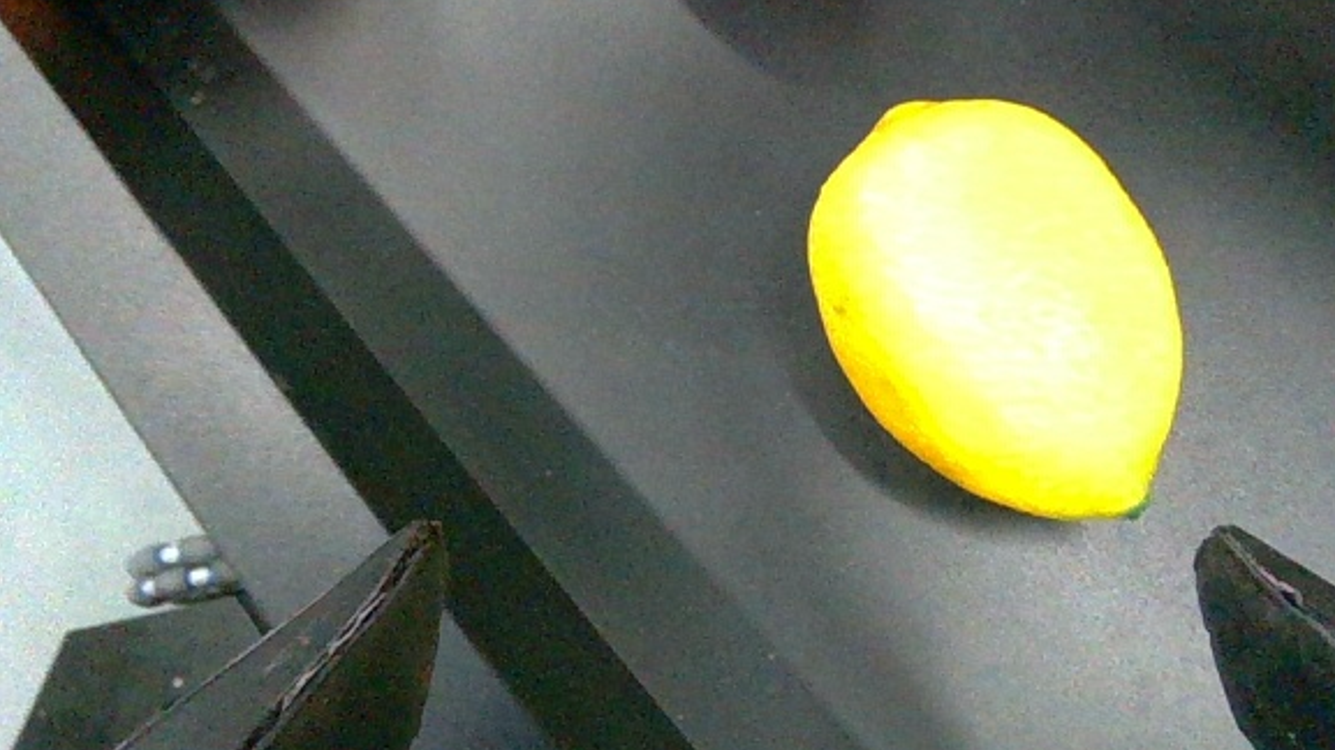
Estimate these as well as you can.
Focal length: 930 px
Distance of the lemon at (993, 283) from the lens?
155 mm
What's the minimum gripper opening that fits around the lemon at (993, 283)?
63 mm
